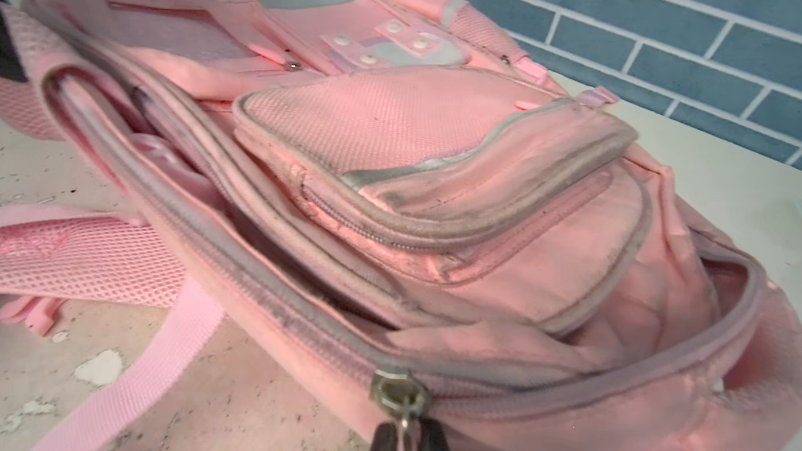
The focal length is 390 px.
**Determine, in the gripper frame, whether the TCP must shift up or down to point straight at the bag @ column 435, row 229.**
For pointing at the bag @ column 435, row 229, the required vertical shift in the gripper's frame is up.

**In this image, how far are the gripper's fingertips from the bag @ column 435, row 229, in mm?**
The bag @ column 435, row 229 is 68 mm away.

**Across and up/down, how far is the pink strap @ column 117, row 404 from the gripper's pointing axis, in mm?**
Move 136 mm to the left and 70 mm down.

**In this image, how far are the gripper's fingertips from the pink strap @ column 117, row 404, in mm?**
The pink strap @ column 117, row 404 is 168 mm away.

